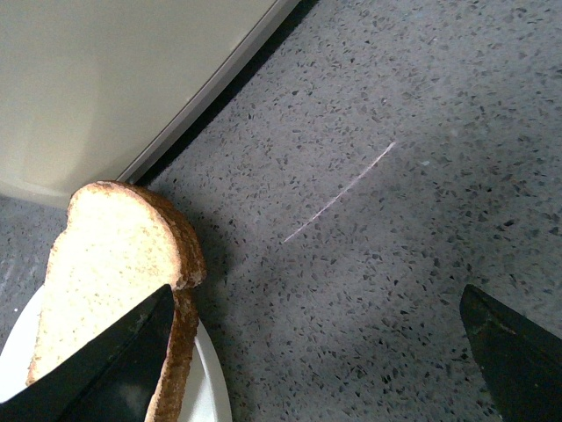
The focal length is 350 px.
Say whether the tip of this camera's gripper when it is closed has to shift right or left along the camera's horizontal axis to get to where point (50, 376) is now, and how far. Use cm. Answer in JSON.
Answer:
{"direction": "left", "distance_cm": 5.1}

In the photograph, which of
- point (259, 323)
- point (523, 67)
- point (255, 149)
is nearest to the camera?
point (523, 67)

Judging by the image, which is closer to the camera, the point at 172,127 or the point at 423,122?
the point at 423,122

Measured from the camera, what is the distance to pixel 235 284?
0.168 meters

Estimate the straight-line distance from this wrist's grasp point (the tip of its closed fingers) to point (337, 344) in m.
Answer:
0.049

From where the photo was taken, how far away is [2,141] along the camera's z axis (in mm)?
147

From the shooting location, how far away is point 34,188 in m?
0.177

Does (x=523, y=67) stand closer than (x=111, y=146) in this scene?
Yes

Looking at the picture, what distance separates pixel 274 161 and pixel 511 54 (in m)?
0.105

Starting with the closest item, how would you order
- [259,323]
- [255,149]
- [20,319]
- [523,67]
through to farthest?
[523,67]
[259,323]
[255,149]
[20,319]

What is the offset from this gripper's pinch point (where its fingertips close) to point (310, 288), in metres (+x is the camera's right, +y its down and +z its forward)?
(0.004, 0.009, 0.048)

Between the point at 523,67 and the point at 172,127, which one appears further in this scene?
the point at 172,127

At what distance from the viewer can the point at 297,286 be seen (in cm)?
15.2

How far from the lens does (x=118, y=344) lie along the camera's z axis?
7.3cm

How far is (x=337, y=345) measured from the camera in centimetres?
13.7

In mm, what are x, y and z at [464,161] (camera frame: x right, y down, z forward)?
(68, -20, 129)

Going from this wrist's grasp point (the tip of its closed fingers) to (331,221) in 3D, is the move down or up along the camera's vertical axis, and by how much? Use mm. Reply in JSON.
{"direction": "up", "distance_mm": 20}

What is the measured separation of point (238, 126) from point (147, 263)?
87 mm

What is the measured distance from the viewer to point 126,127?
169 millimetres

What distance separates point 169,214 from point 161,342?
2.70 inches

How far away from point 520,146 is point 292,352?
0.380 feet

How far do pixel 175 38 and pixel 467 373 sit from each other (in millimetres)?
170

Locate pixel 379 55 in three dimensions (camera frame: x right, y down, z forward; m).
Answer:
(0.044, -0.072, 0.156)

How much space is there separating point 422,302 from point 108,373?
10.2 cm

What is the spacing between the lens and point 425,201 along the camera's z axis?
133 mm

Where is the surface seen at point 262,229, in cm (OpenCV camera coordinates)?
(-0.9, 0.7, 16.7)

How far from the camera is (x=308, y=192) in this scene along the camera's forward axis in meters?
0.159
